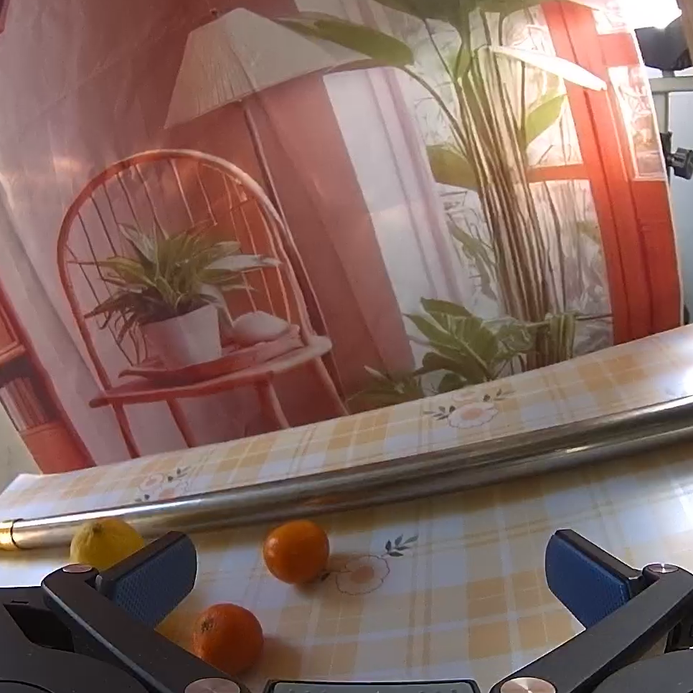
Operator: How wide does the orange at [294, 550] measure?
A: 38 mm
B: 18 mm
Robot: A
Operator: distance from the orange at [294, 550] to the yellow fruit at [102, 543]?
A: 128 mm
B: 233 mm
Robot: A
